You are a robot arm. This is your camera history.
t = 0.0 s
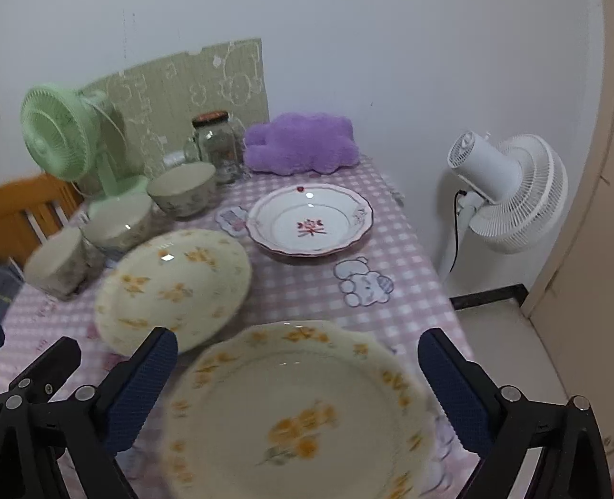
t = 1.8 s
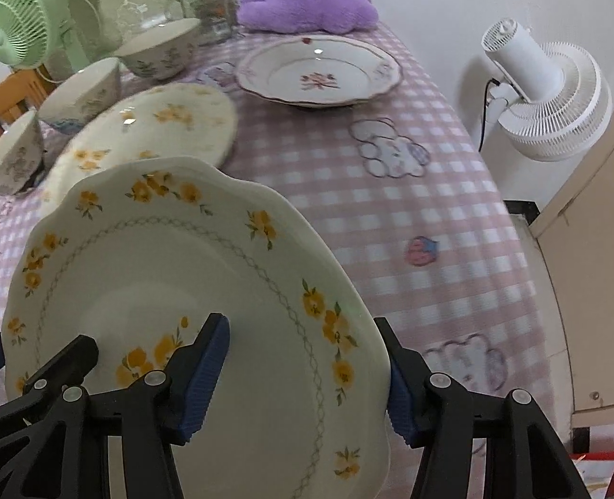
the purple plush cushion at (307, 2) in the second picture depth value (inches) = 12.9
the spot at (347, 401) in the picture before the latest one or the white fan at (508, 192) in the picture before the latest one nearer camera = spot at (347, 401) in the picture before the latest one
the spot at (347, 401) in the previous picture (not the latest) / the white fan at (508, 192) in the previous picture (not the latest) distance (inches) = 20.8
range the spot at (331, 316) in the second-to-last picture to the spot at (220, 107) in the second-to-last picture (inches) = 19.4
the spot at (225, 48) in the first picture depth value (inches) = 18.6
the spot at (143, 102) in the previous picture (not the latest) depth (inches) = 20.3
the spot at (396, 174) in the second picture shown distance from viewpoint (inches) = 8.7
